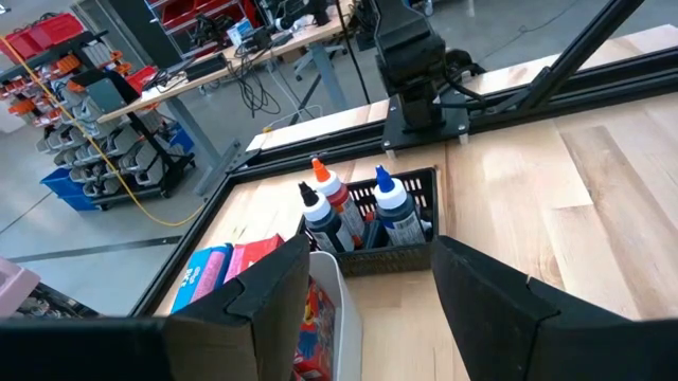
**Along the approach vector, what's the offset from the TCP to the black basket at (392, 258)?**
Approximately 0.194 m.

**Sideways move to line up with the black basket at (392, 258), please.**
Probably 0.038 m to the right.

